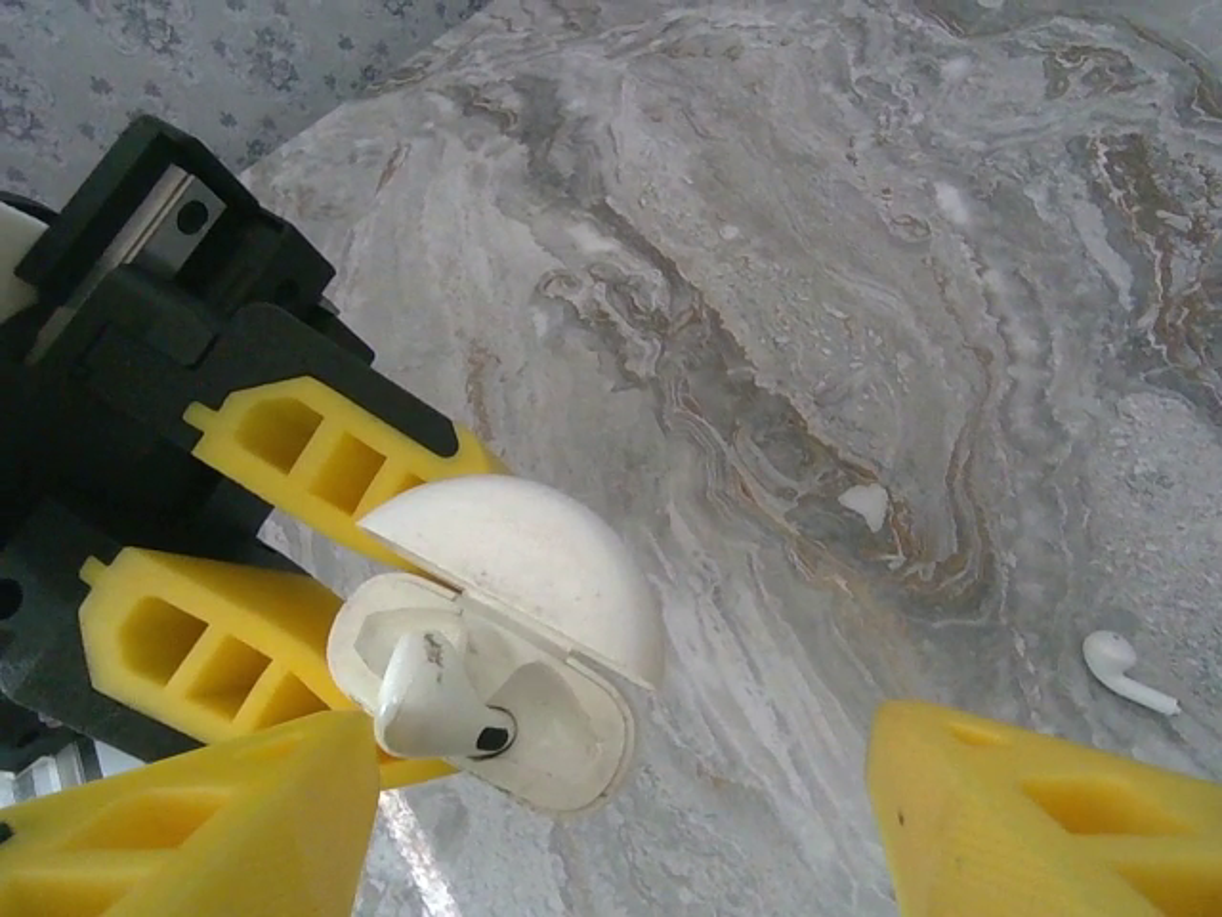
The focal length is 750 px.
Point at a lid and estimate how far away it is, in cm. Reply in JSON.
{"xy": [510, 543], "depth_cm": 9.4}
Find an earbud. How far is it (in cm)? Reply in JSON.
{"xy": [1110, 654], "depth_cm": 25.2}
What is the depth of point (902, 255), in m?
0.371
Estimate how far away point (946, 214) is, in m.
0.377
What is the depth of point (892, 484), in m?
0.313
